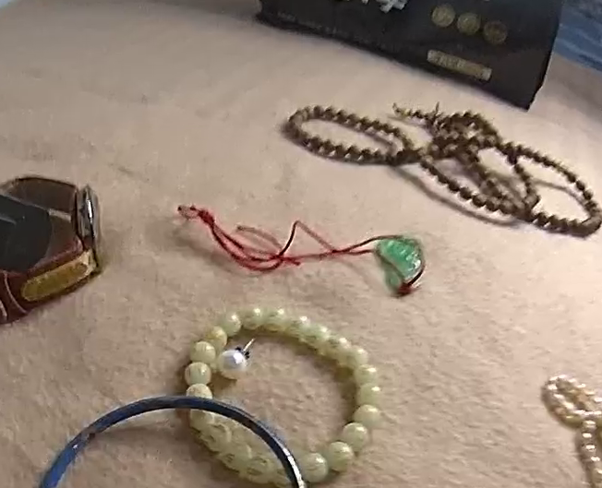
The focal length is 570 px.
**Question:** Point 114,363 and point 493,87: which is further from the camera?
a) point 114,363
b) point 493,87
**Answer:** b

**Question:** Which is farther away in this picture, point 30,373 or point 214,58?
a) point 214,58
b) point 30,373
**Answer:** a

**Question:** From this vantage point, how far off is point 105,214?
a) 9 inches
b) 4 inches
c) 18 inches
d) 2 inches
**Answer:** a

**Question:** Which is at a greater distance from the camera, point 354,181 or point 145,366?
a) point 145,366
b) point 354,181
**Answer:** b

